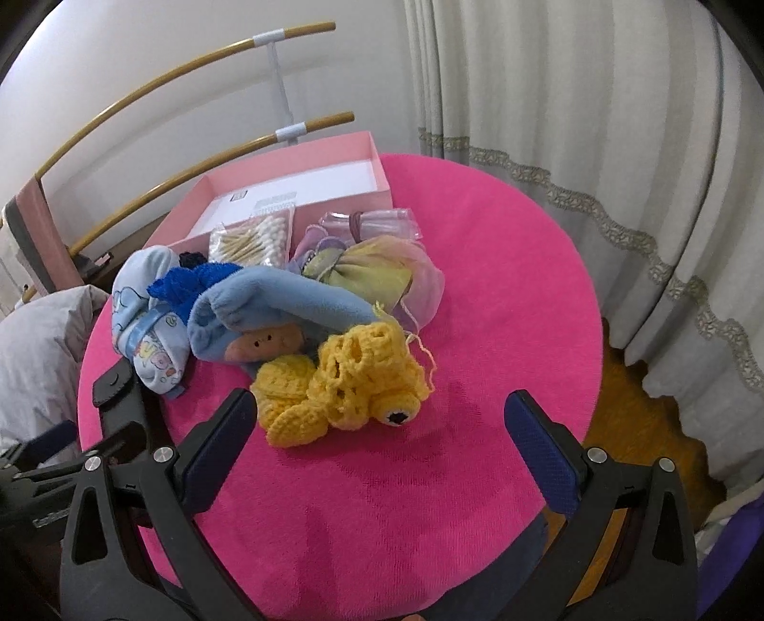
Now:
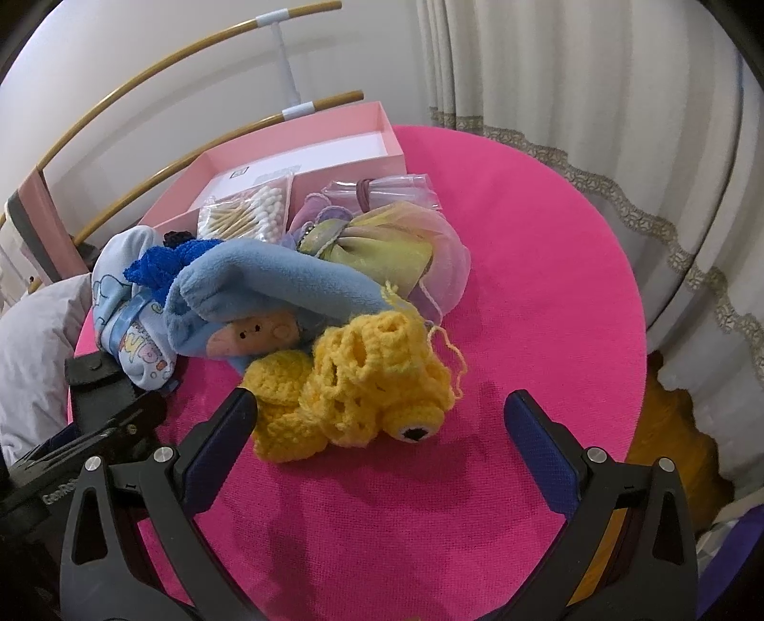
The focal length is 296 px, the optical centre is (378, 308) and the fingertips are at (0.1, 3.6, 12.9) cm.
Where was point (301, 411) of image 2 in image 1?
[308, 401]
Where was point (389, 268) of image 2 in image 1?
[376, 290]
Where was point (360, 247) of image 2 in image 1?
[353, 272]
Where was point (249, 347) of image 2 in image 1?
[262, 353]
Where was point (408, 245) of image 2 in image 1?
[391, 271]
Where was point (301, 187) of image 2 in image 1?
[301, 217]
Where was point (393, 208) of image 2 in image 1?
[379, 240]
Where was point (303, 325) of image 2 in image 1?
[308, 335]
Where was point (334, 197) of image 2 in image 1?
[329, 227]
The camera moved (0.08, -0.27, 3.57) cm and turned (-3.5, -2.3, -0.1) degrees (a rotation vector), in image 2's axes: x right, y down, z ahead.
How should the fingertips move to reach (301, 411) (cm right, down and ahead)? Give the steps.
Same point in image 1: (308, 401)
Lens distortion: small
With the camera's turn undone = (308, 401) rotated by (3.5, 2.3, 0.1) degrees = (321, 381)
Disparity in y = 381 − 411 = -30 px
Pixels from centre = 381 − 308 = 73 px
Depth = (focal length × move down − pixels from centre × move ahead) ÷ disparity = (296 × (-0.27) − 73 × 3.57) ÷ (-30) = (-79.92 − 260.61) ÷ (-30) = -340.53 ÷ (-30) = 11.4 cm
Right of the camera ≈ -3.2 cm
Down from the camera ≈ 4.2 cm
Offset = (right, down, depth) − fingertips = (-3.2, 4.2, 11.4) − (0.1, 3.6, 12.9) = (-3.3, 0.6, -1.5) cm
Would the fingertips close on that exact spot? maybe
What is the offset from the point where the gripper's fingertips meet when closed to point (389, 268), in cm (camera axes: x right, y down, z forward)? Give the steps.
Same point in image 1: (376, 290)
Lens distortion: small
With the camera's turn undone = (376, 290) rotated by (3.5, 2.3, 0.1) degrees = (388, 272)
Disparity in y = 272 − 268 = 4 px, too small to triangulate
Depth by eye ≈ 13.6 cm
Right of the camera = (x − centre x) × depth ÷ focal length = (389 − 378) × 13.6 ÷ 296 = 0.5 cm
Down from the camera = (y − centre y) × depth ÷ focal length = (268 − 308) × 13.6 ÷ 296 = -1.8 cm
Offset = (right, down, depth) − fingertips = (0.5, -1.8, 13.6) − (0.1, 3.6, 12.9) = (0.4, -5.4, 0.7) cm
Would the fingertips close on that exact spot? no
